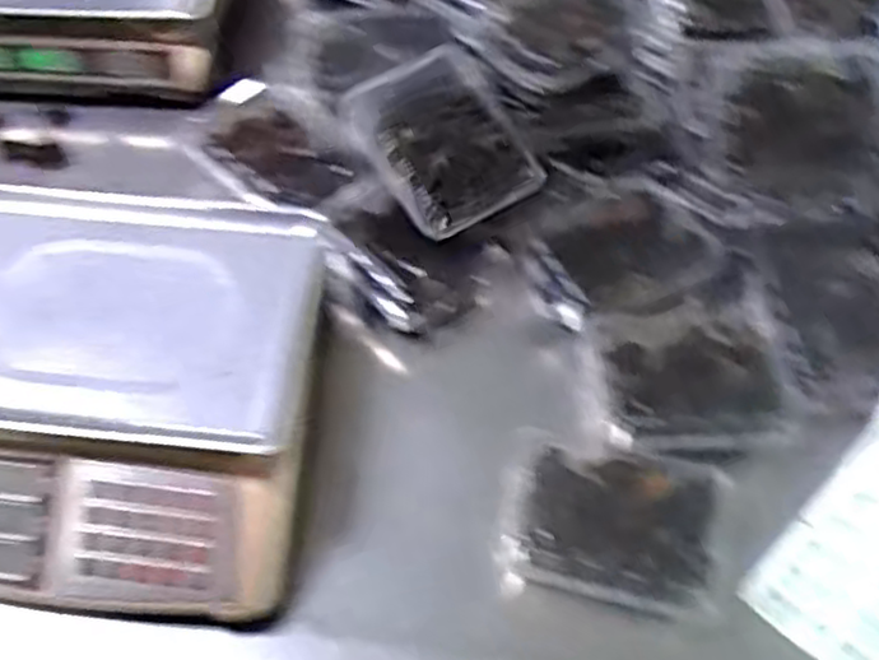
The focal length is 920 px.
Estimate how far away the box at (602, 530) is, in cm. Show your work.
Endpoints: (502, 524), (714, 560)
Actual span ≈ 17.5 cm
Span in pixels = √((714 - 502)² + (560 - 524)²) = 215 px
Depth = focal length · actual span / span in pixels = 920 · 17.5 / 215 = 74.9 cm
